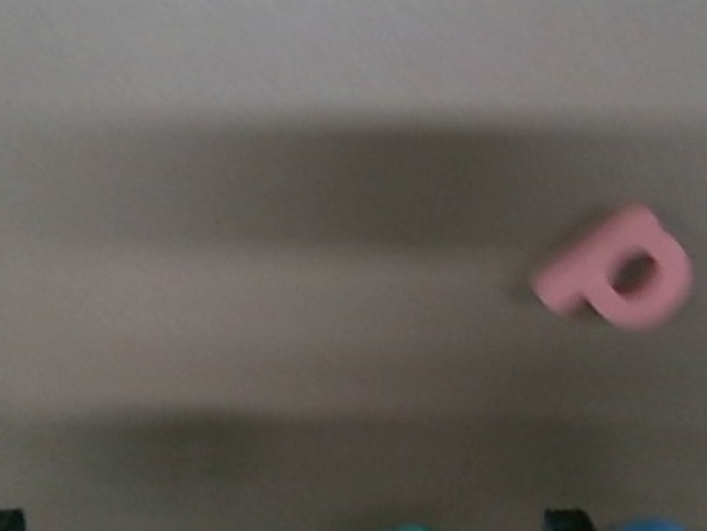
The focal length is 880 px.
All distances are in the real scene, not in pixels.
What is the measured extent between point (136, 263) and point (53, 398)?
0.042 metres

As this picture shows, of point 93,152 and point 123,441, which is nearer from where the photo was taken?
point 93,152

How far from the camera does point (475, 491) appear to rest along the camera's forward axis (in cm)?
22.7

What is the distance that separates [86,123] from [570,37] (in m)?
0.113

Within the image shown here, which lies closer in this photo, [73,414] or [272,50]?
[272,50]

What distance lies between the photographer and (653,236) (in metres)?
0.203

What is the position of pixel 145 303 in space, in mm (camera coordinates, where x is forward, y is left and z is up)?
(213, 51, -9)

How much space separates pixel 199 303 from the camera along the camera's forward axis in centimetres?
21.3

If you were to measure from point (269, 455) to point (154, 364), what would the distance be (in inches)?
1.45

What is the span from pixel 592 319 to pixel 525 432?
0.033 metres

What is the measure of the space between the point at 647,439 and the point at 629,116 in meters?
0.081

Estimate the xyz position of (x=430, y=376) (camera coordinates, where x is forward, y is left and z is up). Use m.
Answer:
(0.219, -0.019, -0.027)

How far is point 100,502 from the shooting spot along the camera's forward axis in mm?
228

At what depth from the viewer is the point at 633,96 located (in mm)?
200

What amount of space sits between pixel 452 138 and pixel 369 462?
8.4 cm

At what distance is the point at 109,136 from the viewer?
0.663 feet

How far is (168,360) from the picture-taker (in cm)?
21.7

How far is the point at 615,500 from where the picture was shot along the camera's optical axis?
0.748 ft

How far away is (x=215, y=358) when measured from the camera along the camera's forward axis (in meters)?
0.217

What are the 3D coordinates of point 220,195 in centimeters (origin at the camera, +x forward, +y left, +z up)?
(20.6, 3.2, 1.7)
